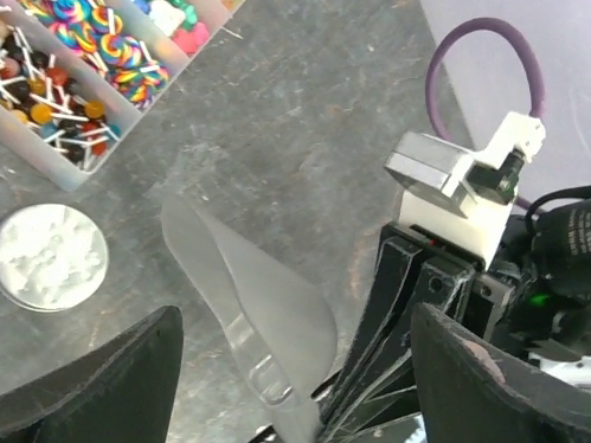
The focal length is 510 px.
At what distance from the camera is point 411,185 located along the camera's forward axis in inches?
10.36

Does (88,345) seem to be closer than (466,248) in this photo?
No

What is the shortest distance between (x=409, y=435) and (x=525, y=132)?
0.454 m

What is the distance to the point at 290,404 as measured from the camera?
237 mm

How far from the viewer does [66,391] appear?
8.3 cm

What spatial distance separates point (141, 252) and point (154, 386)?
0.347 meters

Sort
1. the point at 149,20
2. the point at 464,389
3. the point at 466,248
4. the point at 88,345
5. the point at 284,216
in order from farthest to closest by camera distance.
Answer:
1. the point at 284,216
2. the point at 149,20
3. the point at 88,345
4. the point at 466,248
5. the point at 464,389

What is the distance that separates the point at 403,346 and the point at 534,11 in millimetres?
605

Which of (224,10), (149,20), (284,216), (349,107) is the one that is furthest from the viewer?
(349,107)

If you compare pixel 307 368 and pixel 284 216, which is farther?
pixel 284 216

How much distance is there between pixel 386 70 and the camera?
27.18 inches

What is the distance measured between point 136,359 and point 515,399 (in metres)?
0.071

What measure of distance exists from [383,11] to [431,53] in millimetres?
103

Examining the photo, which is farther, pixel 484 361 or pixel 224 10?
pixel 224 10

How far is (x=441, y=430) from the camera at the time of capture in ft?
0.358

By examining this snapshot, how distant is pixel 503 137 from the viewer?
0.805ft

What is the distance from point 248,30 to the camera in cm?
56.3

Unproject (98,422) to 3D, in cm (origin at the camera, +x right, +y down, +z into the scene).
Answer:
(-3.2, 3.3, 8.3)

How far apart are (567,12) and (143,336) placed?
2.413 feet

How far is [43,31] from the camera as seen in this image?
383 millimetres

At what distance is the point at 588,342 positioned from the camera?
35.5cm

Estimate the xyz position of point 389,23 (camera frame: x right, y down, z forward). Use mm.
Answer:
(129, -271, 714)

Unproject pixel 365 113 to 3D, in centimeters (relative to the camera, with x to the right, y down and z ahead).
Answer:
(8.8, -13.6, 65.1)
